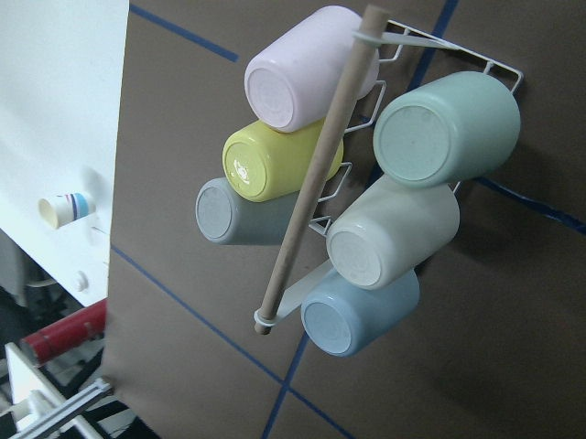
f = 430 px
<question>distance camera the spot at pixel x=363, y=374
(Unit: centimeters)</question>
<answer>53.4</answer>
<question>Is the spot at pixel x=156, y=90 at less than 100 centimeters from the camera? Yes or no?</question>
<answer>Yes.</answer>
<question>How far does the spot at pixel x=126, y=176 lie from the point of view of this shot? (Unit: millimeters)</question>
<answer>682</answer>
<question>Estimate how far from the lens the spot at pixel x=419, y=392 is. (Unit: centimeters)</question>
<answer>49.5</answer>
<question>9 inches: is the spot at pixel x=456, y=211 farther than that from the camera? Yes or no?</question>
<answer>Yes.</answer>
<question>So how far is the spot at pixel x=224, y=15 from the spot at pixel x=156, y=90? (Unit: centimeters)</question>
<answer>15.8</answer>
